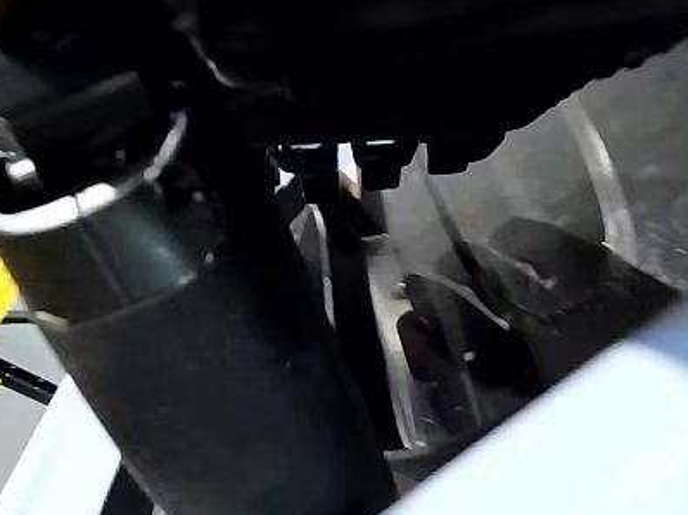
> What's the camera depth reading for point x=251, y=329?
0.067 m
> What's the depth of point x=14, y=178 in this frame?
0.062 m
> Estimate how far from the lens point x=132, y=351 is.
0.061 m
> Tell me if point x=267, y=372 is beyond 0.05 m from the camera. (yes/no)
Yes
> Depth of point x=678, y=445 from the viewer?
0.057 m
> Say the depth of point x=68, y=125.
0.058 m
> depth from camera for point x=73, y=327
0.061 m
